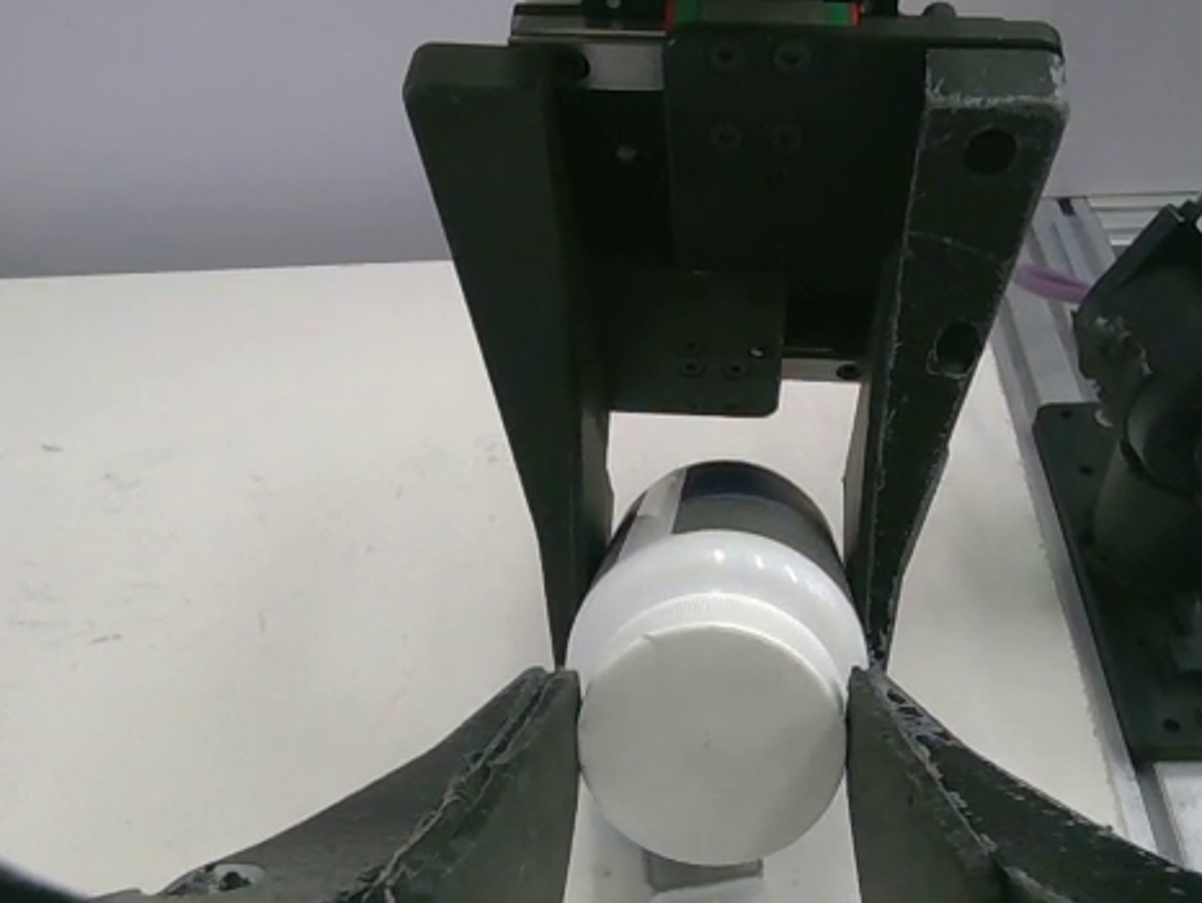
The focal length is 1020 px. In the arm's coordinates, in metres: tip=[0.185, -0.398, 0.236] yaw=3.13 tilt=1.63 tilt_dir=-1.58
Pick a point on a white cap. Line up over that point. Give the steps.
White cap: pixel (718, 646)
Spot straight below the gripper: (711, 695)
Offset right in the image ≈ 0.002 m
Offset up in the image ≈ 0.000 m
Image right, in the arm's axes = (cos(yaw), sin(yaw)) = (cos(3.13), sin(3.13)) = (-1.000, 0.012)
Image up, in the arm's axes = (-sin(yaw), cos(yaw)) = (-0.012, -1.000)
Move = offset right × image right + offset up × image up = 0.002 × (-1.000, 0.012) + 0.000 × (-0.012, -1.000) = (-0.002, 0.000) m
Target = tip + move = (0.185, -0.398) + (-0.002, 0.000) = (0.183, -0.398) m
Distance to move = √((-0.002)² + 0.000²) = 0.002 m
Lined up already (within 0.02 m)? 0.002 < 0.02, so yes
